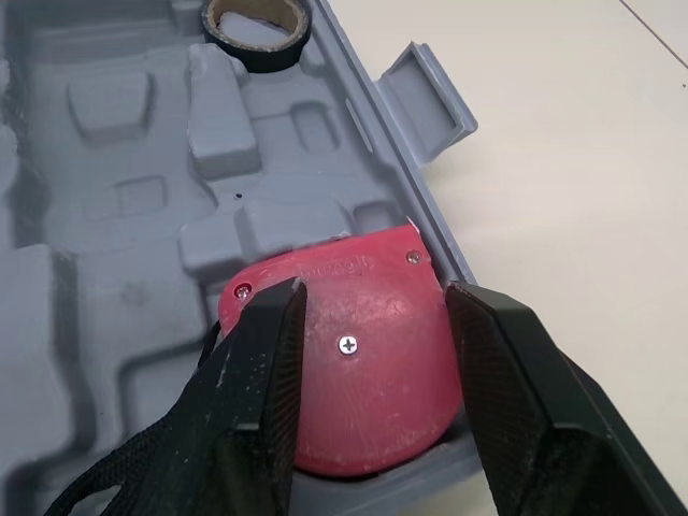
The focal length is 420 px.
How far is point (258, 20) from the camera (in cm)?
17.2
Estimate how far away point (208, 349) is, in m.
0.110
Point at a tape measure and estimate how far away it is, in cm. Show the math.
Pixel: (361, 324)
Edges: (310, 249), (386, 466)
Span in the image = √((386 − 310)² + (466 − 249)²) = 230 px
True span ≈ 5.5 cm
Distance from the camera = focal length × true span ÷ span in the image = 420 × 5.5 ÷ 230 = 10.0 cm
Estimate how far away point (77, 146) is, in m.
0.135
